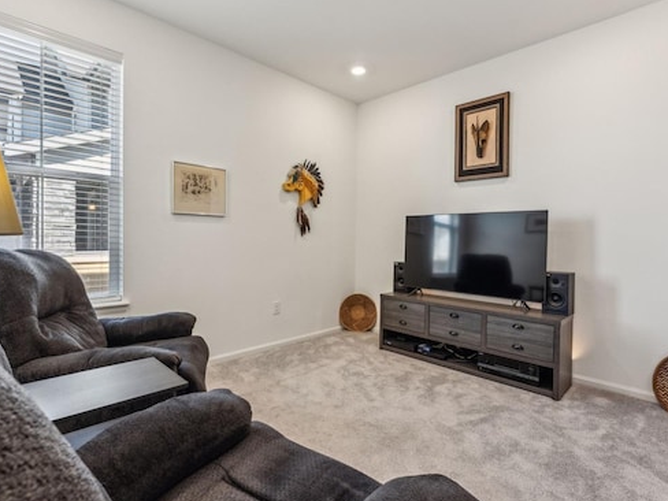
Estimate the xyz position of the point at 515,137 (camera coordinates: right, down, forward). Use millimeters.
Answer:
(1532, -958, 3105)

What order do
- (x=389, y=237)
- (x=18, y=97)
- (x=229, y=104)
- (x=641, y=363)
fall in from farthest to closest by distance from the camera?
(x=389, y=237), (x=229, y=104), (x=641, y=363), (x=18, y=97)

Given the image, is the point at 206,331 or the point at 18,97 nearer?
the point at 18,97

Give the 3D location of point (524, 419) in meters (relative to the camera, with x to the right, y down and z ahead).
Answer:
(1.13, 1.00, 2.21)

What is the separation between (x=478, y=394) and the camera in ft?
8.34

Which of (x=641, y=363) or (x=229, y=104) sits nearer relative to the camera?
(x=641, y=363)

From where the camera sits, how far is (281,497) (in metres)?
0.86

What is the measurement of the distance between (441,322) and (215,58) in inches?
114

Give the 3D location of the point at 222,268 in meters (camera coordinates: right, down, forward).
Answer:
(-0.95, 0.15, 3.14)

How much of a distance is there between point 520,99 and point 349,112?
182 cm

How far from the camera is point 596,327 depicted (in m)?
2.73

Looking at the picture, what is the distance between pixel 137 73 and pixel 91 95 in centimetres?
36

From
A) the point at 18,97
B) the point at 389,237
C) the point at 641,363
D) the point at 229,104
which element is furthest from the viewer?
the point at 389,237

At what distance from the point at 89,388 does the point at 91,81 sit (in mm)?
2187

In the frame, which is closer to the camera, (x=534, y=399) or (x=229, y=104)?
(x=534, y=399)

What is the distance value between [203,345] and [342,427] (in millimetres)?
908

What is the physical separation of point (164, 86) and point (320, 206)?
181 centimetres

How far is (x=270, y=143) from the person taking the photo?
344 centimetres

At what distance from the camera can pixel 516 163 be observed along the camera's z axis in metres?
3.10

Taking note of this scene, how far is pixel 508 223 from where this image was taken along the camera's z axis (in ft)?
9.33

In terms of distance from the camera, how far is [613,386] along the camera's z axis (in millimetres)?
2640

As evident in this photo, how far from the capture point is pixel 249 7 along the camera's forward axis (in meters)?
2.53

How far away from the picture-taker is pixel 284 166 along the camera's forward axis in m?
3.57
